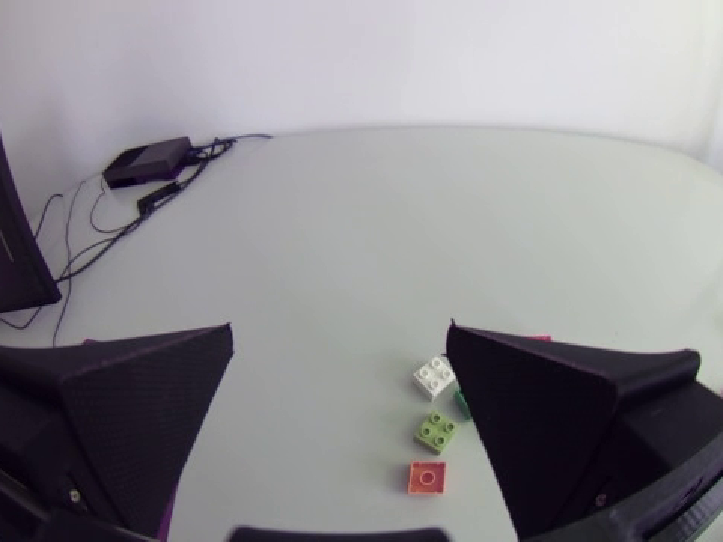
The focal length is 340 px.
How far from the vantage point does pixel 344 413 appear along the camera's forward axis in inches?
12.72

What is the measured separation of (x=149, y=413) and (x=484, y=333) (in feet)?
0.289

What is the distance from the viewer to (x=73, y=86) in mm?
598

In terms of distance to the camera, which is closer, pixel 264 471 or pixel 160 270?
pixel 264 471

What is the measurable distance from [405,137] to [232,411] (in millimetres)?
593

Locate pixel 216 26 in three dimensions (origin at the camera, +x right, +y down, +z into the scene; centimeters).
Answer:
(-29.8, -50.9, 53.4)

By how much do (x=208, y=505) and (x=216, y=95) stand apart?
78.2cm

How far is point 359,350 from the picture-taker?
0.370 m

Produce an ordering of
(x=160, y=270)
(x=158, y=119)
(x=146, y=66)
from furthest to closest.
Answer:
(x=158, y=119), (x=146, y=66), (x=160, y=270)

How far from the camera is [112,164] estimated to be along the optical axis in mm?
684

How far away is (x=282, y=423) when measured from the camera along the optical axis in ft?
1.046

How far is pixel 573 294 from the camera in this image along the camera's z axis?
380 mm

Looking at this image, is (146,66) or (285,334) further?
(146,66)

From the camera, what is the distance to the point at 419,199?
1.736 ft

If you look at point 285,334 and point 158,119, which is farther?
point 158,119

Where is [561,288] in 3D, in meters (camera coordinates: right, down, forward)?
(0.258, 0.027, 0.389)

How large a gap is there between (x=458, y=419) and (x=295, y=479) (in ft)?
0.545

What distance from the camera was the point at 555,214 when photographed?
0.478 meters

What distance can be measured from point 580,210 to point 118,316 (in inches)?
29.77

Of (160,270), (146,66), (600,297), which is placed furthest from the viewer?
(146,66)

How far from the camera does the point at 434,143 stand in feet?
2.112

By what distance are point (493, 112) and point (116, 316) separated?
821 millimetres

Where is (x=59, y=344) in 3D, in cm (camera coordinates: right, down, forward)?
(-49.3, 13.5, 39.2)
